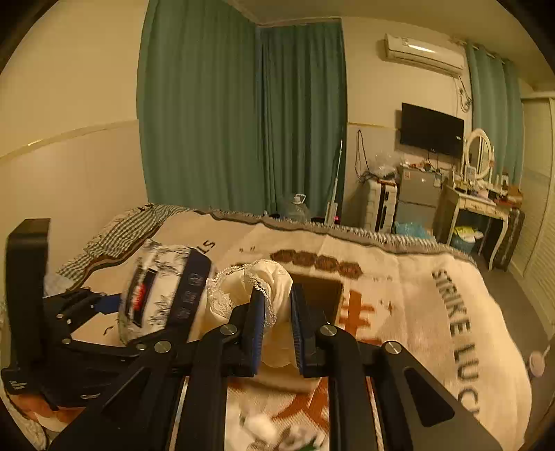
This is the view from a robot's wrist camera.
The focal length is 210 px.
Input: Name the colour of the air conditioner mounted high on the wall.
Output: The air conditioner is white.
Input: Answer this for the image: point column 363, row 70 closer to the camera than the spot @ column 399, row 278? Yes or no?
Output: No.
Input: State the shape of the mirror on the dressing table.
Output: The mirror is oval.
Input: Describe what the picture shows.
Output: A black gripper is held over a bed with a patterned cream cover and an open box on it, in a room with green curtains, a wall-mounted screen, an air conditioner and a dressing table.
